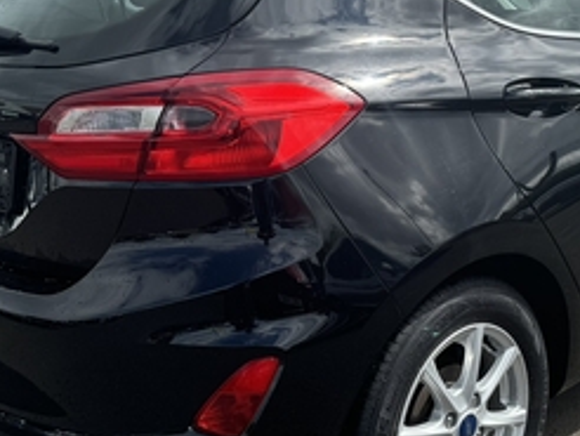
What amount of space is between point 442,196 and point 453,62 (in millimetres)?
343

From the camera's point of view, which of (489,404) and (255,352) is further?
(489,404)

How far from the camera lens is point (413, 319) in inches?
95.4

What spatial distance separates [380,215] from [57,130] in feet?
2.27

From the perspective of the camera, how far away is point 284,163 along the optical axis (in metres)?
2.22

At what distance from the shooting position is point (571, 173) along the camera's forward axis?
8.99 feet

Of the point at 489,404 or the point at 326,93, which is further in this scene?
the point at 489,404

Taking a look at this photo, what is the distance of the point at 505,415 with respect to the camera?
2.74 m

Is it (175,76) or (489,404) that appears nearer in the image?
(175,76)

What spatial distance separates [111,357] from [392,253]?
0.62 metres

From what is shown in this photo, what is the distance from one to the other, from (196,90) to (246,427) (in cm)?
70

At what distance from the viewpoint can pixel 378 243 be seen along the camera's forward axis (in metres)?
2.31

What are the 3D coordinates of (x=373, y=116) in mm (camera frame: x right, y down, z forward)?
(181, -219, 2349)

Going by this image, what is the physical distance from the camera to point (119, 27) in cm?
240

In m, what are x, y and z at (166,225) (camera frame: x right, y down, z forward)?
(-0.25, 0.01, 2.24)

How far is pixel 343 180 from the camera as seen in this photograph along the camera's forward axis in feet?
7.47

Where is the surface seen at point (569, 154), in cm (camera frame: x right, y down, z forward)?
(71, -16, 274)

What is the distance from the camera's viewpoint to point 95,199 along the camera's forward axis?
7.50ft

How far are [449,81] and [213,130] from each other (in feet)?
2.01

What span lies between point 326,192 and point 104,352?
0.55 meters

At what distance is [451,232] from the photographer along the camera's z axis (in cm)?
242
